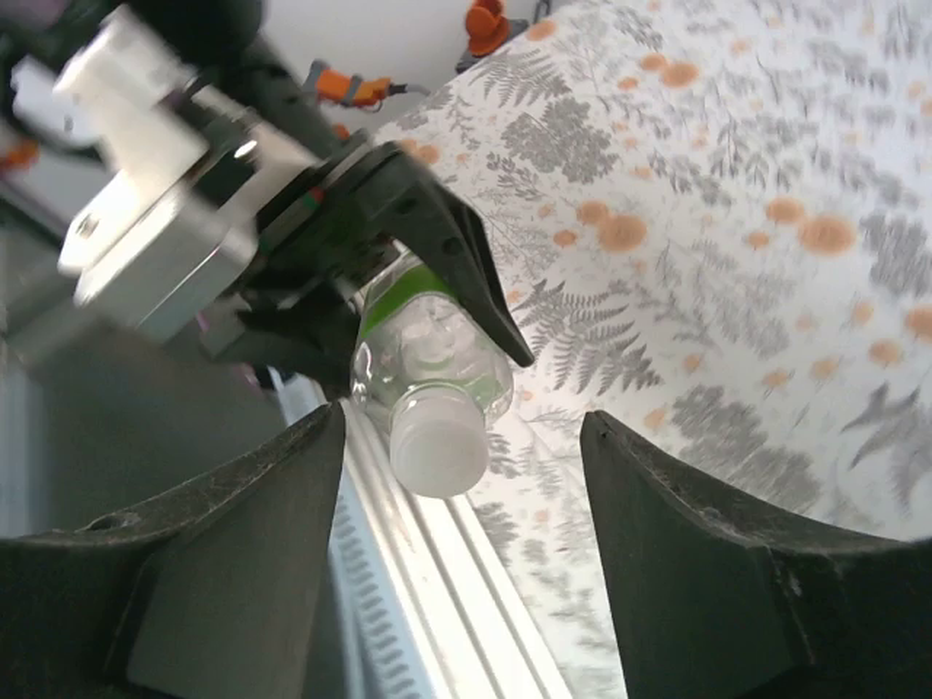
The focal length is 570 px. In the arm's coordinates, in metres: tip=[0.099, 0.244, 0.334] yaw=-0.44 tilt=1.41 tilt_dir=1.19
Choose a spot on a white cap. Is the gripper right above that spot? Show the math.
White cap: at (439, 444)
Going straight down, the gripper lands at: (620, 587)
Offset right in the picture ≈ -0.018 m
Offset up in the picture ≈ 0.006 m
Picture right, in the arm's axes = (cos(yaw), sin(yaw)) = (cos(-0.44), sin(-0.44)) = (0.905, -0.426)
Picture up, in the arm's axes = (-sin(yaw), cos(yaw)) = (0.426, 0.905)
Move = offset right × picture right + offset up × picture up = -0.018 × (0.905, -0.426) + 0.006 × (0.426, 0.905) = (-0.014, 0.013) m
Target = tip + move = (0.099, 0.244) + (-0.014, 0.013) = (0.085, 0.257) m
Distance to move = √((-0.014)² + 0.013²) = 0.019 m
Lined up (within 0.02 m)? 0.019 < 0.02, so yes
